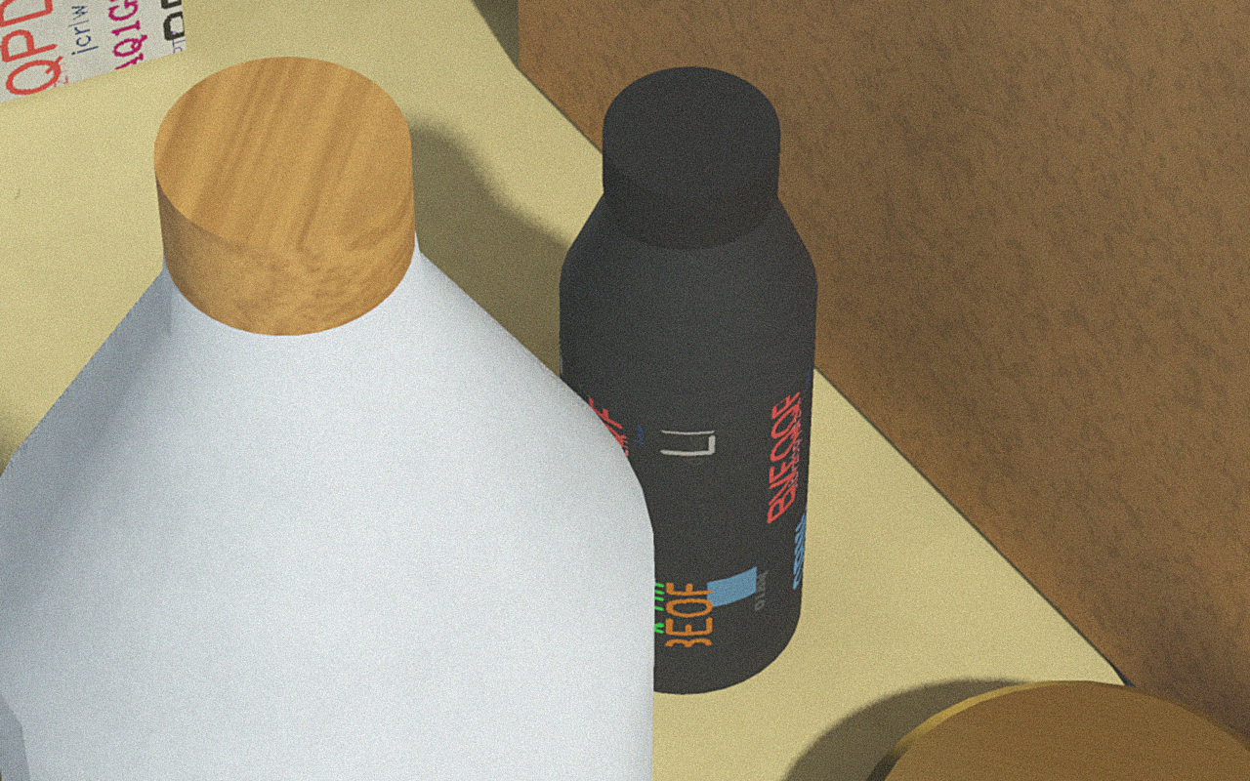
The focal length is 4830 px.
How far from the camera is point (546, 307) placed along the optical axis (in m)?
0.96

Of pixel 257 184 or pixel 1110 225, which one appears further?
pixel 1110 225

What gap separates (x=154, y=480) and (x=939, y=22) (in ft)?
0.95

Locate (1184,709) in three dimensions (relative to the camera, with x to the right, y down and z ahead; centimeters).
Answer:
(9.8, 5.6, 84.9)

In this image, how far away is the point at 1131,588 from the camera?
879mm

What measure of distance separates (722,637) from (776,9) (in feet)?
0.38

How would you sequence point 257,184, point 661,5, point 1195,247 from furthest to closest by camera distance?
point 661,5
point 1195,247
point 257,184

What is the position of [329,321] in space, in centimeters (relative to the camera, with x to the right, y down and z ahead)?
(-3.5, -0.8, 56.5)

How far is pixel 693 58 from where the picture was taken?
0.93 m

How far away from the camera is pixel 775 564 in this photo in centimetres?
87.8

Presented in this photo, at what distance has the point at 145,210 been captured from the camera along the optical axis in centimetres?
97.3

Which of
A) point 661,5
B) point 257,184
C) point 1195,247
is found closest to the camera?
point 257,184

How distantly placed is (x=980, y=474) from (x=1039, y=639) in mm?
33

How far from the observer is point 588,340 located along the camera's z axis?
0.83 m

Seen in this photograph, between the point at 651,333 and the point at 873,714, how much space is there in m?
0.11

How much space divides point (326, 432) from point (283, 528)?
0.01 m

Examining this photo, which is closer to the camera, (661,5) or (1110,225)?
(1110,225)

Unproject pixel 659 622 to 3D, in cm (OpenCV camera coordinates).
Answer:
(0.6, 4.2, 88.0)

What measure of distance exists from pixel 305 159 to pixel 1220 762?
12.87 inches

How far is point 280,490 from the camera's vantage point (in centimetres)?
57.7

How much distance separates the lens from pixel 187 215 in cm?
55.6

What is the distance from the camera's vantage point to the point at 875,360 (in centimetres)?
92.2

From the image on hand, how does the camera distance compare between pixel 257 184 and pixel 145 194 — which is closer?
pixel 257 184
